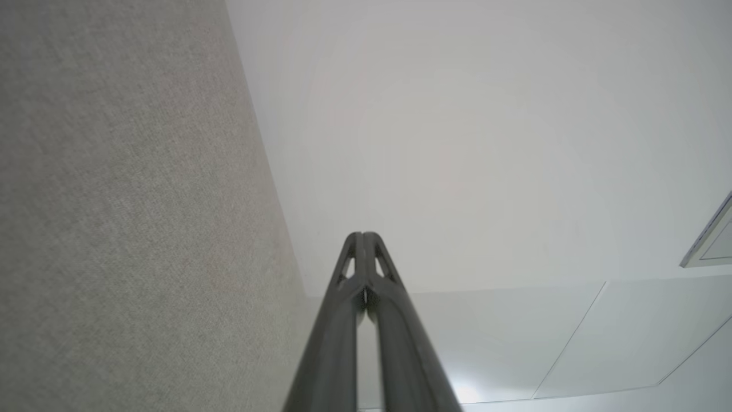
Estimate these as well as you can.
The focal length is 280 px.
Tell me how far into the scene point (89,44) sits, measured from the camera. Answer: ~14.7 cm
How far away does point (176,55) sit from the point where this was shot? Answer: ~21.9 cm
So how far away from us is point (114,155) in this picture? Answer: ~15.9 cm
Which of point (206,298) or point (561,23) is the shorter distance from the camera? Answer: point (206,298)
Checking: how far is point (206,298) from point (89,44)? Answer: ~19.0 cm
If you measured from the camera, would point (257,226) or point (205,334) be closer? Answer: point (205,334)
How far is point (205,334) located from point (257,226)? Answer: ~13.9 cm
